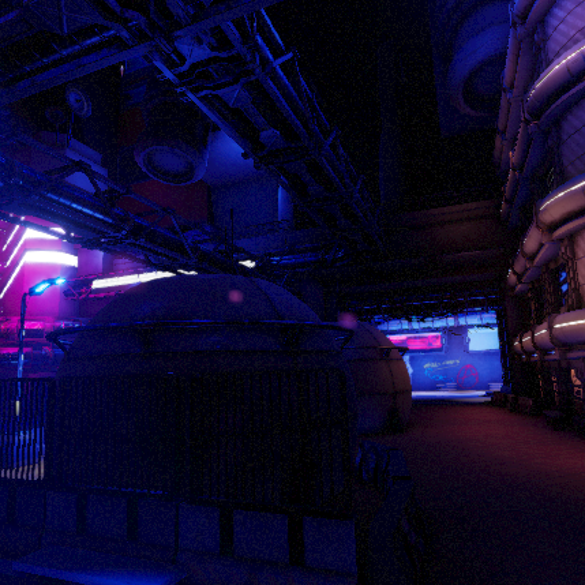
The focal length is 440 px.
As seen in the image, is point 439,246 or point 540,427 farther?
point 439,246

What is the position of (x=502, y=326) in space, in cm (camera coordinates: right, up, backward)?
(1844, -306, -3876)

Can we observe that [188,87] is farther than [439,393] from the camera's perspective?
No

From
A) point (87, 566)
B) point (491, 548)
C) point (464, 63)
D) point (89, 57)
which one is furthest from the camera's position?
point (464, 63)

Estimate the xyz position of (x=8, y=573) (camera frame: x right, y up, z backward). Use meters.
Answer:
(-4.10, -4.06, -6.08)

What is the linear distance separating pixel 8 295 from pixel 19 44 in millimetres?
42858

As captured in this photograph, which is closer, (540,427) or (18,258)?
(540,427)

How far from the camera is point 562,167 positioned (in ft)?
58.0

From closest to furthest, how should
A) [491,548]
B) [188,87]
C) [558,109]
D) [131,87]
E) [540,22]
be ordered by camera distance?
1. [491,548]
2. [188,87]
3. [558,109]
4. [540,22]
5. [131,87]

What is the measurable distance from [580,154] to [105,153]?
186 feet

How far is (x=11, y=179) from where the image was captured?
13256 mm

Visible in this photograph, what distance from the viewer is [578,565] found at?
6.04 metres

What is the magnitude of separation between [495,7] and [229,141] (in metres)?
22.5

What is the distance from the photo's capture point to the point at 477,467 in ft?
39.7

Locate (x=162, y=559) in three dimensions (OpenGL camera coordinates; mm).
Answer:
(-1797, -3700, -5870)

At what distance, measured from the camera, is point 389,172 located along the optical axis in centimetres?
3720

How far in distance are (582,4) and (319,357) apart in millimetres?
17298

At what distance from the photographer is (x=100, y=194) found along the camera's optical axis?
645 inches

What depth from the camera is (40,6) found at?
6.75 metres

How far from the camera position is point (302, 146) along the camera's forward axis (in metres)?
16.1

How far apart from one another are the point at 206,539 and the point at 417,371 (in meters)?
50.1

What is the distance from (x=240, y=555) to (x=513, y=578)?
3.60 meters

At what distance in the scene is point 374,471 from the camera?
1057 cm
